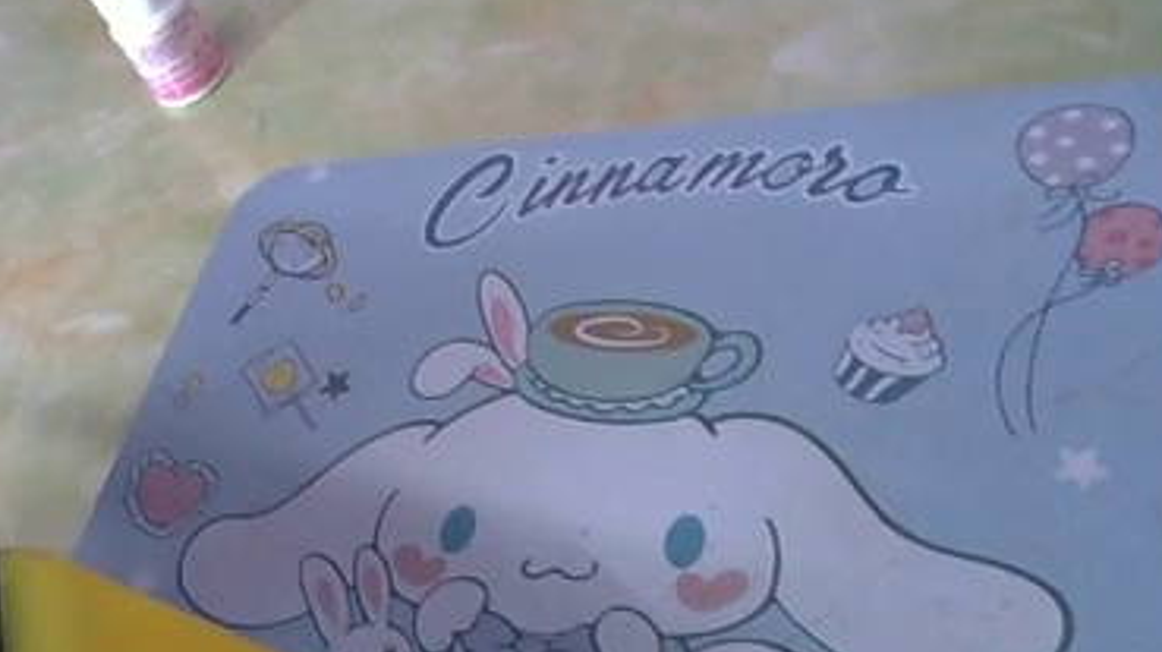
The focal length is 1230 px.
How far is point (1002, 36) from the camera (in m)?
0.30
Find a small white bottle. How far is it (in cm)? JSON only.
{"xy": [143, 4], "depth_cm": 39.5}
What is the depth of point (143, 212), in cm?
40.0
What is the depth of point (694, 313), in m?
0.19
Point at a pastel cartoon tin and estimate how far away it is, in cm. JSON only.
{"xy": [766, 483], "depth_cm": 16.9}
